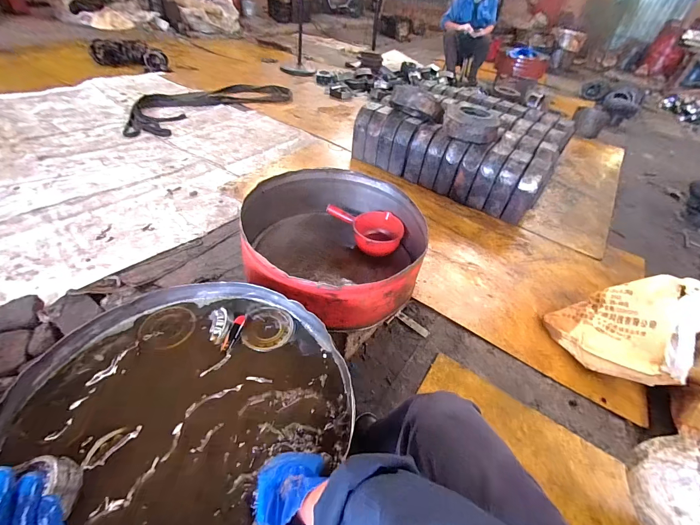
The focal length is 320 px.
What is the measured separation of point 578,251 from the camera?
4.740 ft

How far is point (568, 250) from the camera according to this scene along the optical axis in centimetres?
146.2

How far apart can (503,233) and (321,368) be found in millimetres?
1252

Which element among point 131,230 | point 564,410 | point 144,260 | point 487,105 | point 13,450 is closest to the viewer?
point 13,450

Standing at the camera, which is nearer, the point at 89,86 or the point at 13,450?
the point at 13,450

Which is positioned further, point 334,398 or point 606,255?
point 606,255

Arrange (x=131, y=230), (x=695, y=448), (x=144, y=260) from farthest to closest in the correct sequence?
(x=131, y=230), (x=144, y=260), (x=695, y=448)

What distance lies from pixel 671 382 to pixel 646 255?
87.2 cm

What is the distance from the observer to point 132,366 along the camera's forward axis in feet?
1.986

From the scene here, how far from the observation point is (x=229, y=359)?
63.3cm

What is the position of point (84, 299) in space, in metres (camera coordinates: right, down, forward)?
(-0.834, 0.117, 1.003)

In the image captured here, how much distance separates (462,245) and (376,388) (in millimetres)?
787

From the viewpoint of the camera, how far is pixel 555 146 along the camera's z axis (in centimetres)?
160.8

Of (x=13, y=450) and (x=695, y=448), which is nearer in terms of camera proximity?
(x=13, y=450)

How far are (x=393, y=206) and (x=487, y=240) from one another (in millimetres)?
603

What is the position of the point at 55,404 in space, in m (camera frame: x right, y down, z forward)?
(-0.502, 0.242, 0.543)

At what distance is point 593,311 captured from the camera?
1100 mm

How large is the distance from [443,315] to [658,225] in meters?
1.408

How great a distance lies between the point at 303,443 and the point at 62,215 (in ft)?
4.666

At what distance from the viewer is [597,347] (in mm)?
1022

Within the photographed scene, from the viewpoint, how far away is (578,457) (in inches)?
33.01

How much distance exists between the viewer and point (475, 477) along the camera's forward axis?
381mm

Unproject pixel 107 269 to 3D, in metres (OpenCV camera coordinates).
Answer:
(-0.859, 0.024, 1.128)
